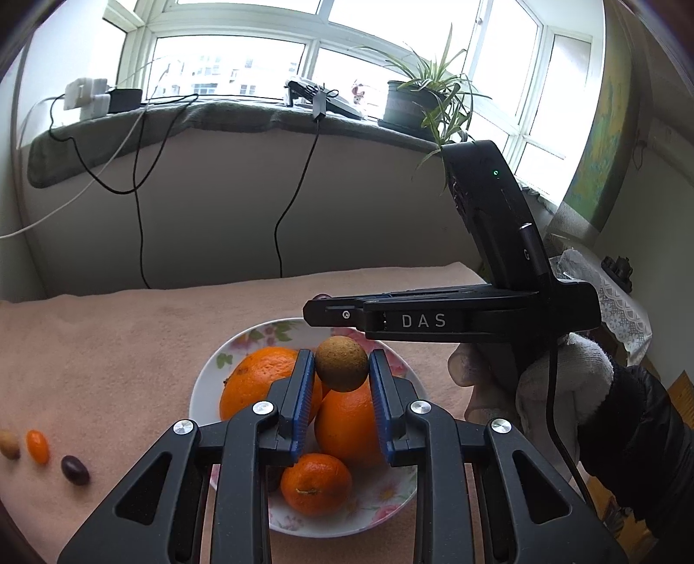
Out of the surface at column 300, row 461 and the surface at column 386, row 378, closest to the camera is the surface at column 386, row 378.
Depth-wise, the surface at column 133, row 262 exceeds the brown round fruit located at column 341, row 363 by 22.1 centimetres.
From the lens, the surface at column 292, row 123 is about 32.9 centimetres away.
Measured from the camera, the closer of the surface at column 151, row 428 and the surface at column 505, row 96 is the surface at column 151, row 428.
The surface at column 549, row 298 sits 9.3 centimetres from the camera.
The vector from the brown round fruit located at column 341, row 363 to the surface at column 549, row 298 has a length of 9.9 centimetres.
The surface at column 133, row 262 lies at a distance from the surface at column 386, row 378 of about 43.2 centimetres.
